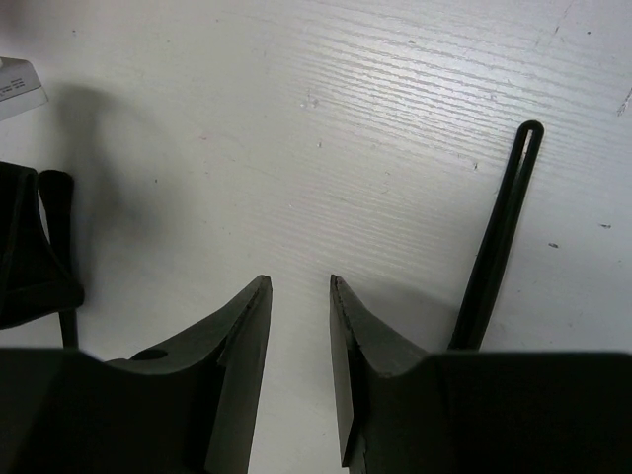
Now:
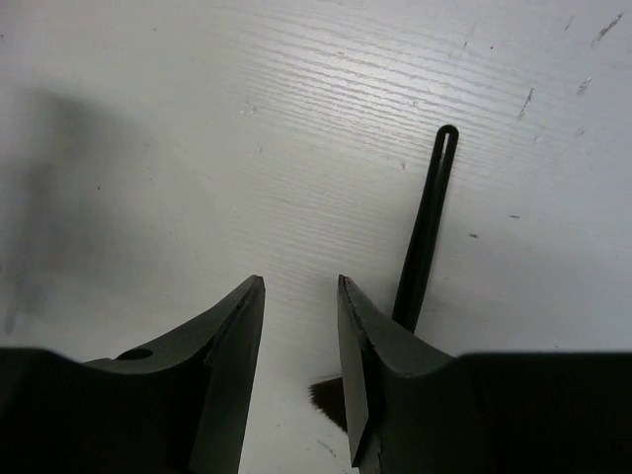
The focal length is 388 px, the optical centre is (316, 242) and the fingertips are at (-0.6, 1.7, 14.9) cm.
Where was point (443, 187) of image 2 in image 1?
[522, 190]
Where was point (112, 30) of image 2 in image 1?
[175, 22]
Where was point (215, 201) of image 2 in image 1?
[270, 198]
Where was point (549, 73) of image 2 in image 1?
out of view
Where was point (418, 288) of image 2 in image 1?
[486, 301]
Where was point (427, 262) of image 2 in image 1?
[498, 273]
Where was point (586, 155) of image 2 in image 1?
out of view
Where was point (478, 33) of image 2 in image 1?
[572, 16]
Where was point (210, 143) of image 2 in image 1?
[268, 138]
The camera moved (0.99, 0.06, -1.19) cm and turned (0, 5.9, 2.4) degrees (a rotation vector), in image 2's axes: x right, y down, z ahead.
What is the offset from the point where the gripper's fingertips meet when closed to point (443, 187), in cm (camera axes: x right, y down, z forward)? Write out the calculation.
In image 1: (522, 190)
Lens distortion: small
Without the rotation = (522, 190) rotated by (0, -5.9, -2.4) degrees = (471, 185)
Parallax in x = 471 - 443 = 28 px
Pixels from centre = 471 - 316 = 155 px
Depth = (focal length * move right - pixels from centre * move ahead) / parallax = (388 * 0.99 - 155 * (-1.19)) / 28 = (384.12 - (-184.45)) / 28 = 568.57 / 28 = 20.3 cm
Right of the camera = (x - centre x) * depth / focal length = (443 - 316) * 20.3 / 388 = 6.6 cm
Down from the camera = (y - centre y) * depth / focal length = (187 - 242) * 20.3 / 388 = -2.9 cm
From the fingertips = (right, down, depth) - fingertips = (6.6, -2.9, 20.3) - (-0.6, 1.7, 14.9) = (7.2, -4.6, 5.4) cm
Between the fingers? no
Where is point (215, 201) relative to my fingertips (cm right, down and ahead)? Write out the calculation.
In image 1: (270, 198)
Lens distortion: small
Without the rotation = (270, 198) rotated by (0, -5.9, -2.4) degrees = (227, 200)
Parallax in x = 227 - 215 = 12 px
Pixels from centre = 227 - 316 = -89 px
Depth = (focal length * move right - pixels from centre * move ahead) / parallax = (388 * 0.99 - (-89) * (-1.19)) / 12 = (384.12 - 105.91) / 12 = 278.21 / 12 = 23.2 cm
Right of the camera = (x - centre x) * depth / focal length = (215 - 316) * 23.2 / 388 = -6.0 cm
Down from the camera = (y - centre y) * depth / focal length = (201 - 242) * 23.2 / 388 = -2.5 cm
From the fingertips = (right, down, depth) - fingertips = (-6.0, -2.5, 23.2) - (-0.6, 1.7, 14.9) = (-5.4, -4.2, 8.3) cm
Between the fingers? no
